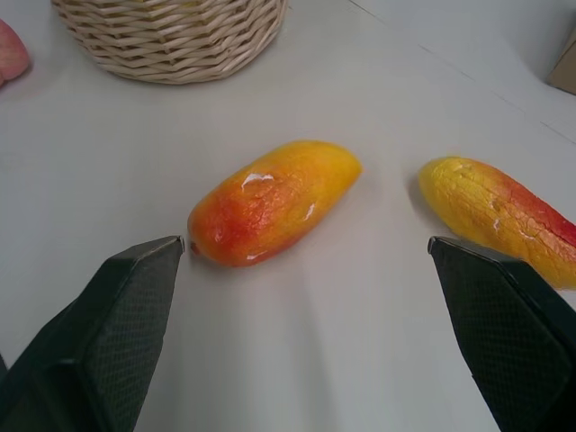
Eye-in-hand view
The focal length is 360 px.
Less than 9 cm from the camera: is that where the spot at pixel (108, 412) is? Yes
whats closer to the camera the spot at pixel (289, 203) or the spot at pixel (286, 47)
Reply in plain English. Going with the spot at pixel (289, 203).
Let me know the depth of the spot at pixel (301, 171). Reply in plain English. Roughly 21.1 cm.
